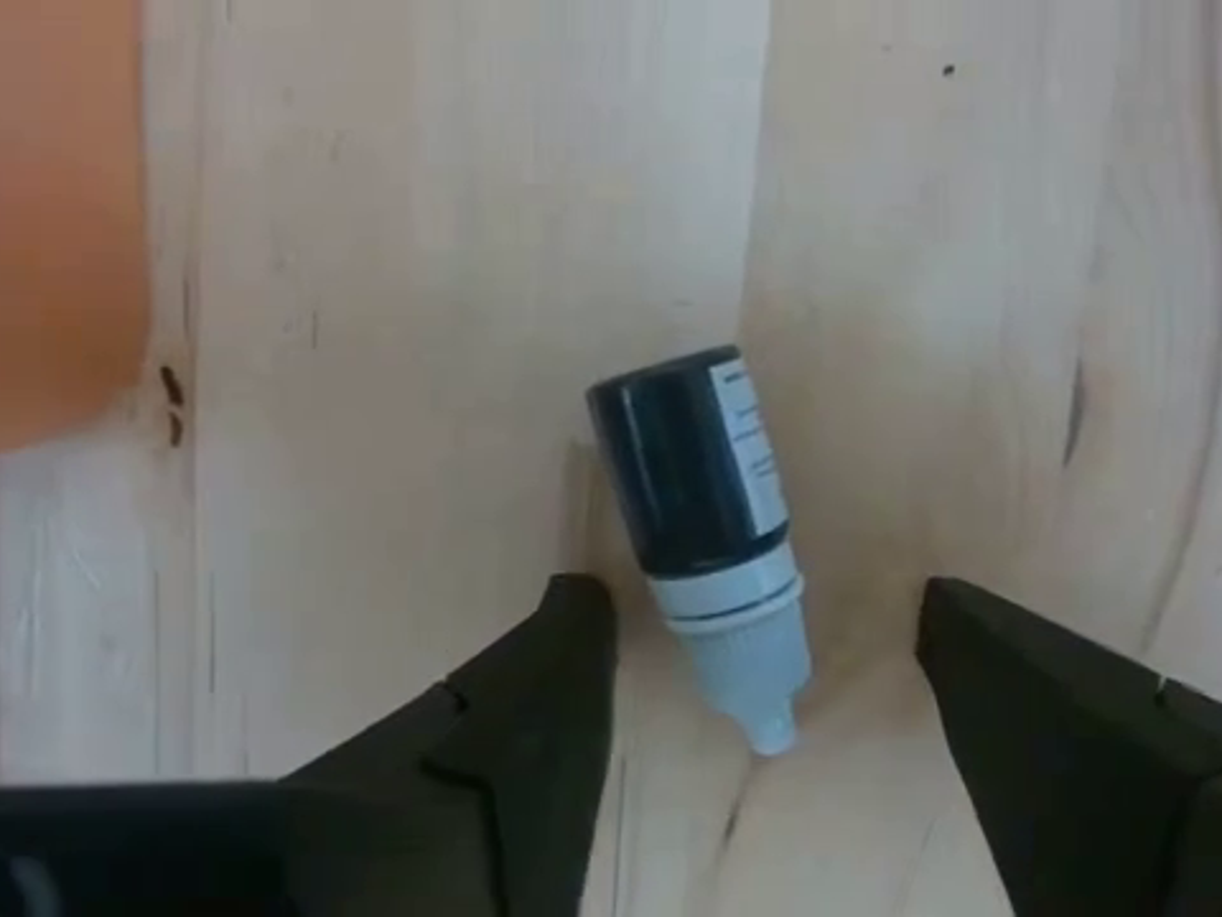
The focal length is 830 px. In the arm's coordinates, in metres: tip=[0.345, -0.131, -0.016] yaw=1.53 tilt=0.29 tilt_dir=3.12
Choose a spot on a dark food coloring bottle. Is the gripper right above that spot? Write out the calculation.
Dark food coloring bottle: pixel (698, 510)
Spot straight below the gripper: (776, 607)
Offset right in the image ≈ -0.011 m
Offset up in the image ≈ 0.015 m
Image right, in the arm's axes = (cos(yaw), sin(yaw)) = (cos(1.53), sin(1.53)) = (0.041, 0.999)
Image up, in the arm's axes = (-sin(yaw), cos(yaw)) = (-0.999, 0.041)
Move = offset right * image right + offset up * image up = -0.011 * (0.041, 0.999) + 0.015 * (-0.999, 0.041) = (-0.015, -0.010) m
Target = tip + move = (0.345, -0.131) + (-0.015, -0.010) = (0.330, -0.141) m
Distance to move = sqrt((-0.015)^2 + (-0.010)^2) = 0.018 m
Lined up (within 0.02 m)? 0.018 < 0.02, so yes
